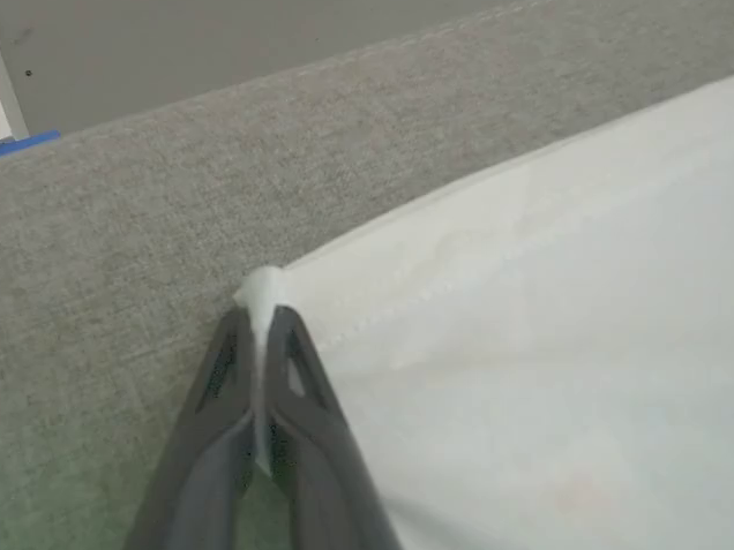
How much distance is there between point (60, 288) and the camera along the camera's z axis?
3.72 inches

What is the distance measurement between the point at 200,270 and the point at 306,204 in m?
0.026

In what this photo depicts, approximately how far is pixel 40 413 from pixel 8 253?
3.2 centimetres

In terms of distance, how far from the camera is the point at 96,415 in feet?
0.284

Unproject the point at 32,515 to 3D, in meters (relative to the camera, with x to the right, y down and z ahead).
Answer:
(-0.050, 0.037, 0.077)

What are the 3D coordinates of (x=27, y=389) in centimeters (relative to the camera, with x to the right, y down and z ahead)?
(-5.6, 1.9, 8.5)

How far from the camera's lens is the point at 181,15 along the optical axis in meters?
0.547

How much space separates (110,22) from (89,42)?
2.8cm

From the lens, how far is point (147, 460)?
0.280ft

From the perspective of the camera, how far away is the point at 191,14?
0.550 meters

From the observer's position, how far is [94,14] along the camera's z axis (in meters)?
0.527

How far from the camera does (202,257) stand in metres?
0.104

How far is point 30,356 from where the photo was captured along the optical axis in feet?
0.286

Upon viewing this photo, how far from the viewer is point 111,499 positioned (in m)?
0.081

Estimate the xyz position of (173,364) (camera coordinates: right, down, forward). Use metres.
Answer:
(-0.033, 0.016, 0.094)
